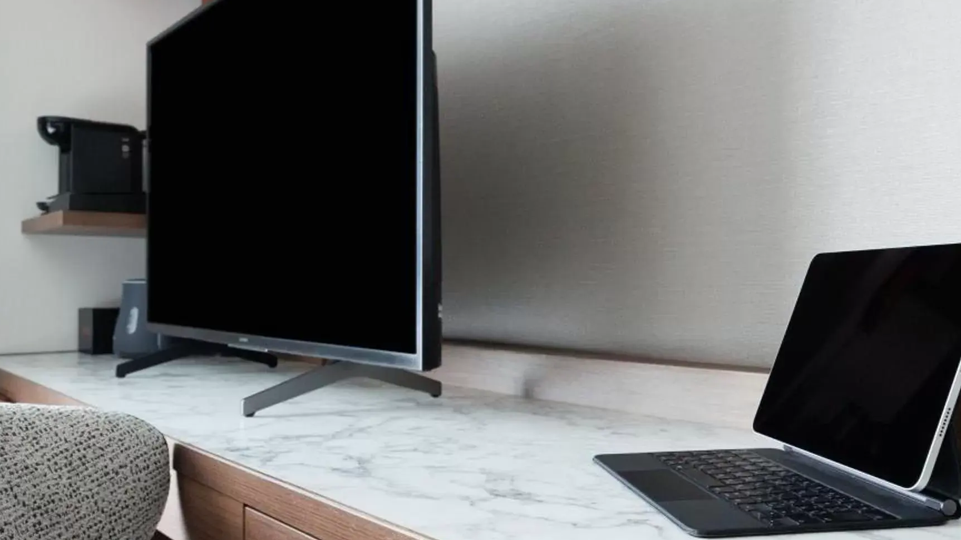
So how far away from us is the flat screen television in this picture? No need to be exact.
Answer:
1278 millimeters
Compute the depth of the black keyboard in camera coordinates. No need to be exact.
Answer:
743 millimeters
Please determine how far apart the black keyboard @ x=772, y=489 and the flat screen television @ x=302, y=149 are. No need to be exact.
Answer:
741 millimeters
Quick check: how far is the spot at pixel x=747, y=231 from the spot at pixel x=15, y=505? No need to be exact.
Answer:
730 millimeters
What's the z-distance of the spot at pixel x=15, y=505 from the camera? No need to be exact.
Answer:
671 millimeters
Camera-to-spot at pixel x=512, y=14 range? No need to be exact.
Answer:
1446 millimeters
How far apart, point to point, are the spot at pixel x=416, y=287 and the spot at pixel x=512, y=14? No need to be exact.
Answer:
536 millimeters
Checking: how far is the spot at pixel x=747, y=231 from my camera right now? No need to be exact.
Answer:
1113 millimeters
